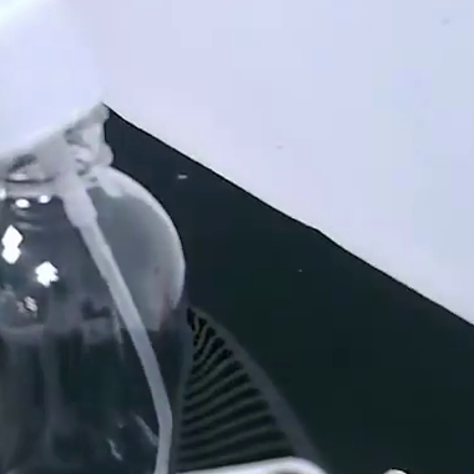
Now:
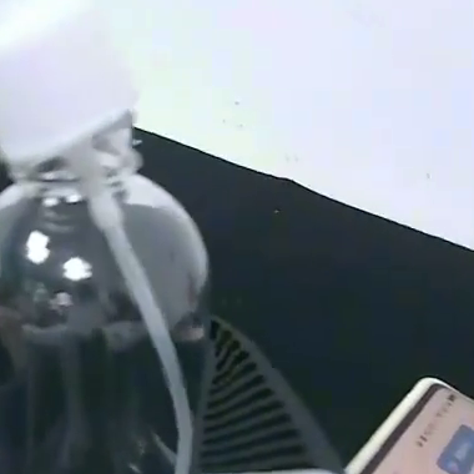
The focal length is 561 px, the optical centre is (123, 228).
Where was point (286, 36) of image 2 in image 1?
[331, 124]
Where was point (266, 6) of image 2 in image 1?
[316, 95]
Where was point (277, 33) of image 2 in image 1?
[324, 119]
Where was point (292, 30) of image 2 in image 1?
[338, 120]
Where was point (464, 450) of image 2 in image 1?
out of view
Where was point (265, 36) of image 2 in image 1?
[312, 120]
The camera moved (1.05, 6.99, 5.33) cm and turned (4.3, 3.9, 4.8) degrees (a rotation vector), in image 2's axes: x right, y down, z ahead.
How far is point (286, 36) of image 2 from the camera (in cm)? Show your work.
Same point in image 1: (331, 124)
Lens distortion: small
Corrected for the turn = (331, 124) rotated by (-4.3, -3.9, -4.8) degrees = (279, 154)
Parallax in y = 154 - 36 = 118 px
Pixels from centre = 154 - 228 = -74 px
Depth = (focal length × move down - pixels from centre × move ahead) / parallax = (561 × 6.99 - (-74) × 5.33) / 118 = (3921.39 - (-394.42)) / 118 = 4315.81 / 118 = 36.6 cm
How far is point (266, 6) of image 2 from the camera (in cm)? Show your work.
Same point in image 1: (316, 95)
Lens distortion: small
Corrected for the turn = (316, 95) rotated by (-4.3, -3.9, -4.8) degrees = (262, 127)
Parallax in y = 127 - 6 = 121 px
Pixels from centre = 127 - 228 = -101 px
Depth = (focal length × move down - pixels from centre × move ahead) / parallax = (561 × 6.99 - (-101) × 5.33) / 121 = (3921.39 - (-538.33)) / 121 = 4459.72 / 121 = 36.9 cm
